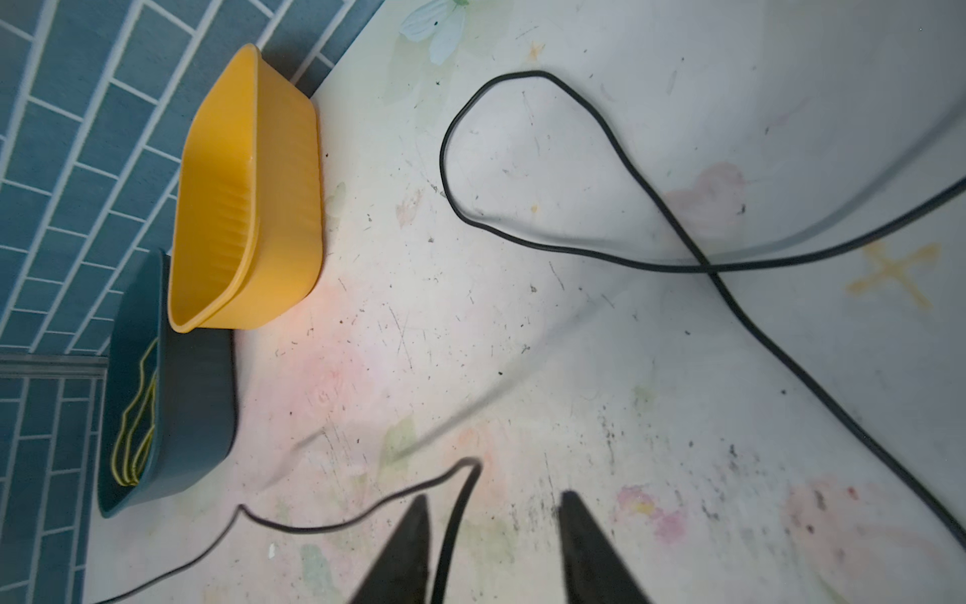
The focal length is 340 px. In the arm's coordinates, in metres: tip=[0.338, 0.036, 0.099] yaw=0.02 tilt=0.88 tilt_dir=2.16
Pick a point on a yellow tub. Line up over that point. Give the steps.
Yellow tub: at (246, 256)
Going straight down, the gripper lands at: (585, 465)
Gap right in the picture ≈ -0.219 m
Gap up in the picture ≈ 0.125 m
Picture right, in the arm's axes = (cos(yaw), sin(yaw)) = (cos(0.02), sin(0.02)) = (1.000, 0.020)
Picture up, in the arm's axes = (-sin(yaw), cos(yaw)) = (-0.020, 1.000)
Move = gap right × picture right + gap up × picture up = -0.219 × (1.000, 0.020) + 0.125 × (-0.020, 1.000) = (-0.222, 0.121) m
Goal = tip + move = (0.338, 0.036) + (-0.222, 0.121) = (0.116, 0.157) m
Distance to move = √((-0.222)² + 0.121²) = 0.253 m
Lined up before moving (within 0.02 m)? 0.253 ≥ 0.02, so no
